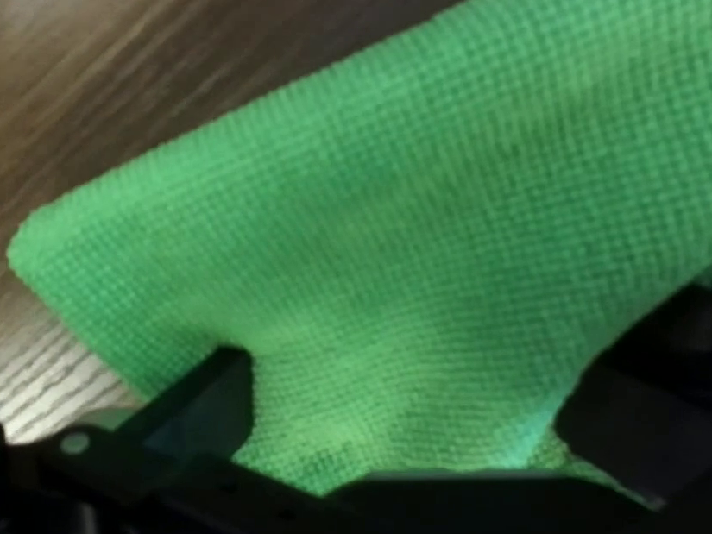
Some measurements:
What's the z-distance of the spot at x=290, y=56 from the camera? about 117mm
Is the spot at x=186, y=484 further away from the camera than the spot at x=604, y=447? Write 1 for yes and 0 for no. 0
How far off is the spot at x=678, y=439 from whoever took this picture? about 102mm
What's the depth of the spot at x=164, y=3 in this frame? about 111mm
